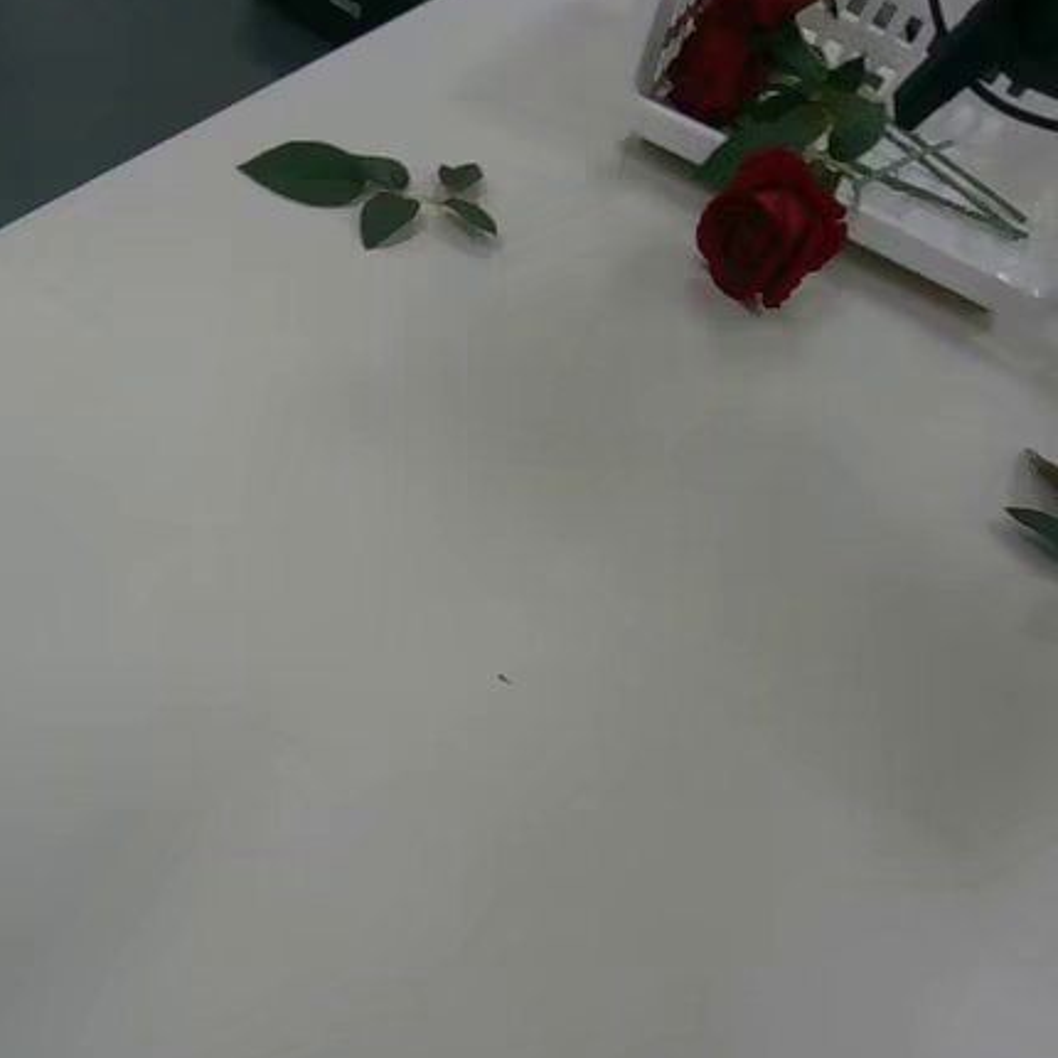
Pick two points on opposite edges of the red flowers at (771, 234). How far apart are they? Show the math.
Real size ≈ 7.5 cm
Edge pixels: (727, 185), (808, 275)
Size in pixels = √((808 − 727)² + (275 − 185)²) = 121 px
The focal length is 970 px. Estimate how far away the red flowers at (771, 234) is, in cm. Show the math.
Distance = focal length × real size ÷ size in pixels = 970 × 7.5 ÷ 121 = 60.1 cm
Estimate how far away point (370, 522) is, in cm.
45.9
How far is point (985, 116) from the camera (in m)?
0.801
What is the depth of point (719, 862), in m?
0.404
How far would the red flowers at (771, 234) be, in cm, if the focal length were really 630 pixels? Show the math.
Distance = focal length × real size ÷ size in pixels = 630 × 7.5 ÷ 121 = 39.0 cm
